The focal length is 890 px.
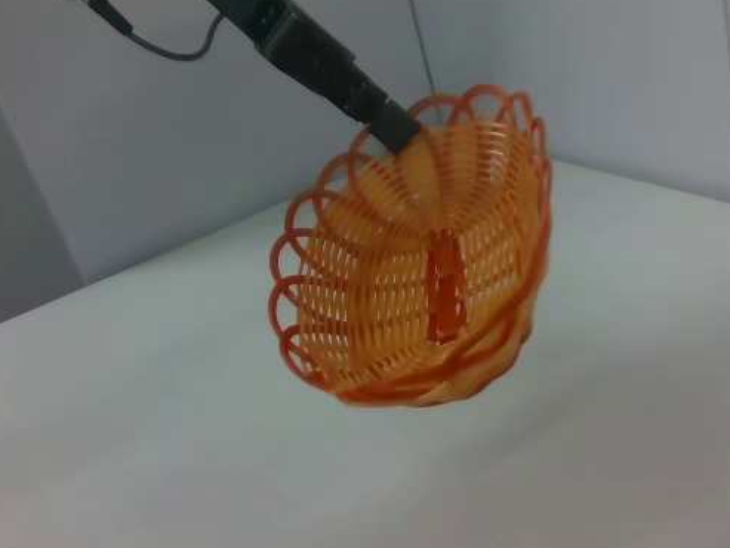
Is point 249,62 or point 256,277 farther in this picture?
point 249,62

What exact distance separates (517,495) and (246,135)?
21.55 inches

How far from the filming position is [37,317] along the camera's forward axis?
0.799 m

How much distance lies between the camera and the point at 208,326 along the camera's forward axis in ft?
2.216

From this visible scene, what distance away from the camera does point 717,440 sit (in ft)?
1.325

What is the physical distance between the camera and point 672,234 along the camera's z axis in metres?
0.592

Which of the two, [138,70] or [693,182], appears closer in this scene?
[693,182]

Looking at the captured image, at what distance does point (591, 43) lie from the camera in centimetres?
68.3

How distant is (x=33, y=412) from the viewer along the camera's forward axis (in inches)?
24.74

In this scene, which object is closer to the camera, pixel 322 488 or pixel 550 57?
pixel 322 488

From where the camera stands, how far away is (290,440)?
0.502 m

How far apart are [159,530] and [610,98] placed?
45.4 cm

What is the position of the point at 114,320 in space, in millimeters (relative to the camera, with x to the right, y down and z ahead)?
(-206, 39, 738)

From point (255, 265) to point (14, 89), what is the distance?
0.849ft

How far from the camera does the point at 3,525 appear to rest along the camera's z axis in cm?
50.9

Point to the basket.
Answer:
[422,291]

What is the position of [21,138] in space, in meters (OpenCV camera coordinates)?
(-0.302, -0.119, 0.797)

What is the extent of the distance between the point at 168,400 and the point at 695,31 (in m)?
0.415
